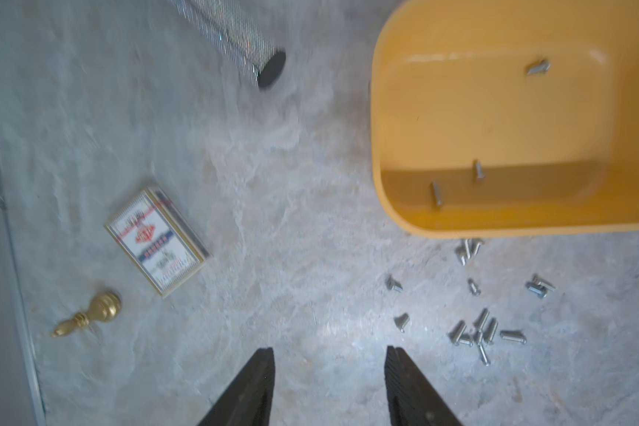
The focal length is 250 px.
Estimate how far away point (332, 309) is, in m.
0.263
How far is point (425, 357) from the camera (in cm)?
26.7
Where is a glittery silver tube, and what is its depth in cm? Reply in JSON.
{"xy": [206, 6], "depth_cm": 19.6}
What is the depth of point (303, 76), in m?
0.236
